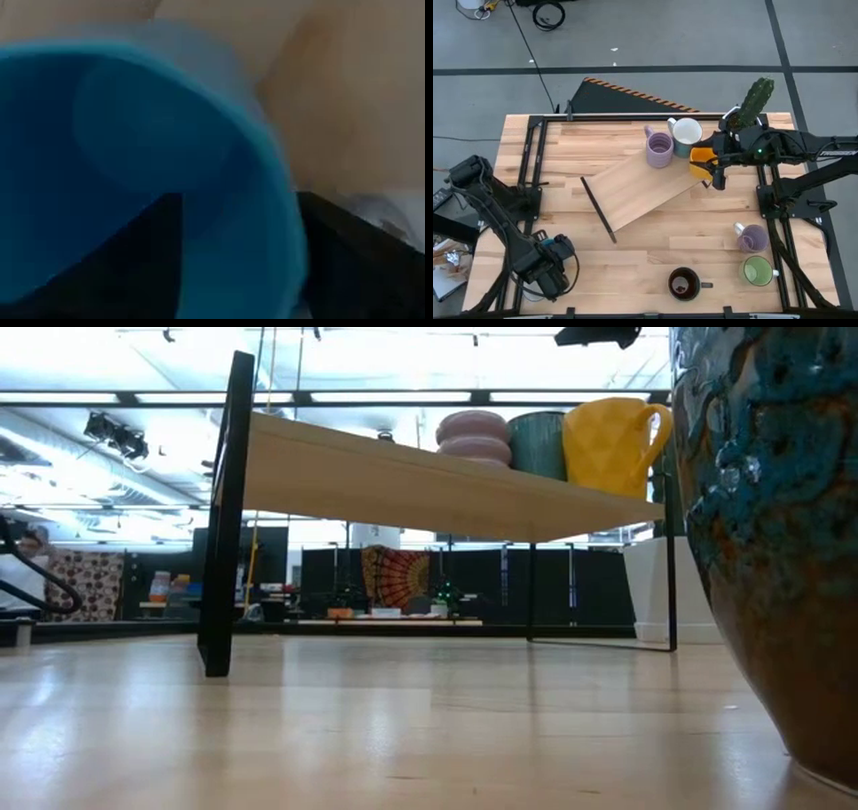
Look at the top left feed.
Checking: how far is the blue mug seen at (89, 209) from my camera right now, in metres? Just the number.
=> 0.153
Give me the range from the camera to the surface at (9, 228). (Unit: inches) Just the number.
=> 4.6
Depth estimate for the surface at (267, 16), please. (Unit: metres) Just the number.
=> 0.158
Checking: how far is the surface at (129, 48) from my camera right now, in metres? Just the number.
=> 0.062
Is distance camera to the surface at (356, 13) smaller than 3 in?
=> no
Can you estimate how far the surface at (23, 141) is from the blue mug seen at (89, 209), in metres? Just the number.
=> 0.035
